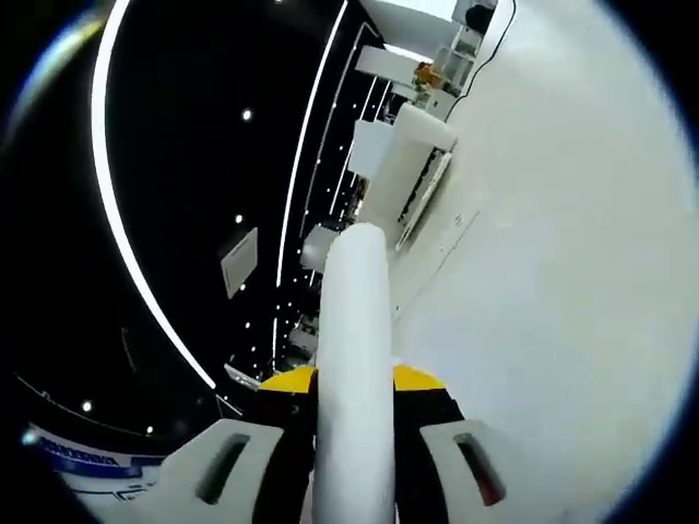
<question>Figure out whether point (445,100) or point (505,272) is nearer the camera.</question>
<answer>point (505,272)</answer>
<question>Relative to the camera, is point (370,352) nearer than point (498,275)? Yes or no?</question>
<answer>yes</answer>
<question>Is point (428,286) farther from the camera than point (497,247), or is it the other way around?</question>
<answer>point (428,286)</answer>
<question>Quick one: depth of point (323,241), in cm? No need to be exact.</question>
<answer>629 centimeters</answer>
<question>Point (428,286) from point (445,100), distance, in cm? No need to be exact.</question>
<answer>284 centimeters</answer>
